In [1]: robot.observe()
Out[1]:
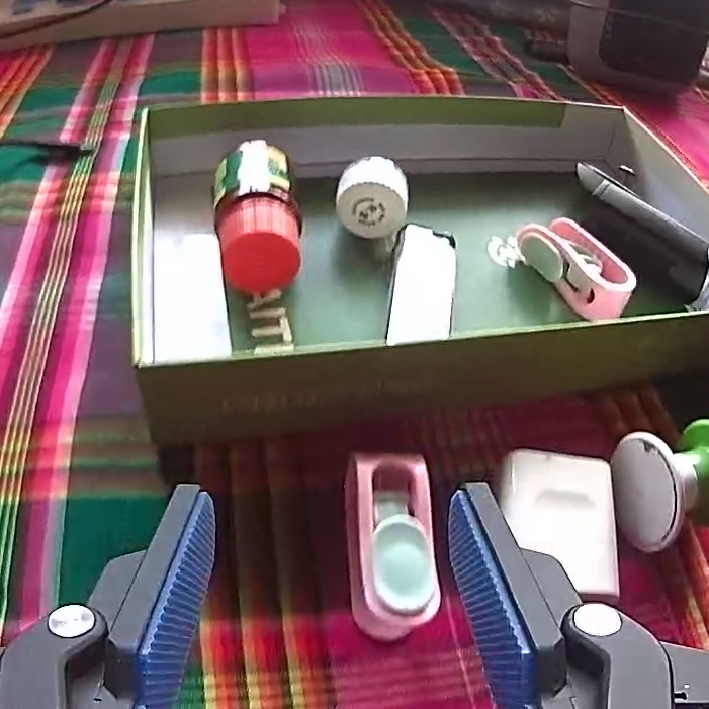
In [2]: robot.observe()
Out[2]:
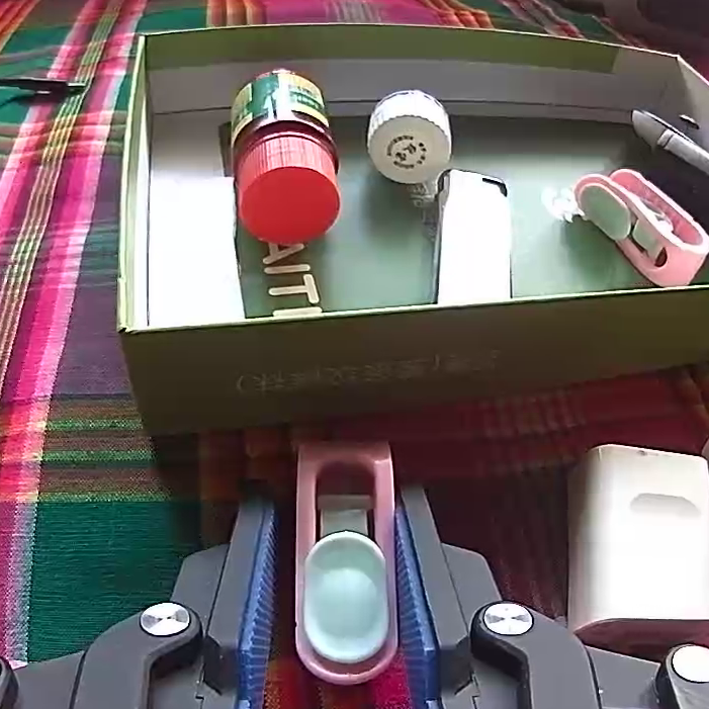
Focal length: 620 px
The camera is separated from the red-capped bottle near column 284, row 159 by 6.2 inches.
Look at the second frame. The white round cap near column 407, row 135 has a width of 1.1 inches.
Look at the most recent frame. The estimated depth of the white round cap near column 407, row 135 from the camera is 7.4 inches.
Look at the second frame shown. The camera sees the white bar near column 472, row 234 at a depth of 6.8 inches.
